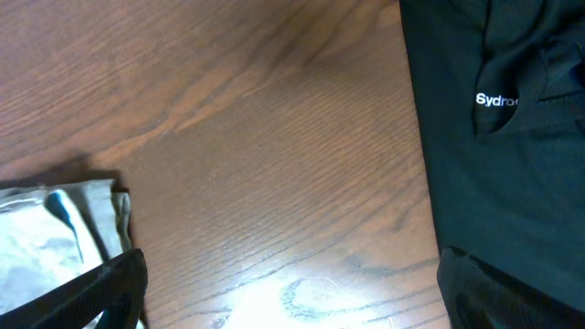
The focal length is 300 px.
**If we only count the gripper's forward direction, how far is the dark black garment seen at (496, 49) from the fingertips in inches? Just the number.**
8.1

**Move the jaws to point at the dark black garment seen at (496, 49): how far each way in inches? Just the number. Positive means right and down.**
[+7.1, -2.2]

